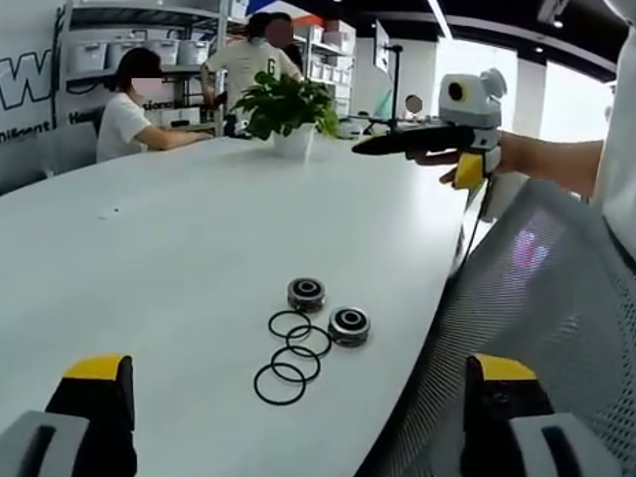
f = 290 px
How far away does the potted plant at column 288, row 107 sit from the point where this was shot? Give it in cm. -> About 87.3 cm from the camera.
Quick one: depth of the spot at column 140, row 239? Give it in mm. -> The camera is 404 mm from the spot at column 140, row 239.
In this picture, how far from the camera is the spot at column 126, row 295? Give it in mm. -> The depth is 287 mm.
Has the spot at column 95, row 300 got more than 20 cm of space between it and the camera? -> yep
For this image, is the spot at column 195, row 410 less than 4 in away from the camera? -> nope
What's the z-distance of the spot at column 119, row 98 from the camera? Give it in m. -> Around 0.929 m.
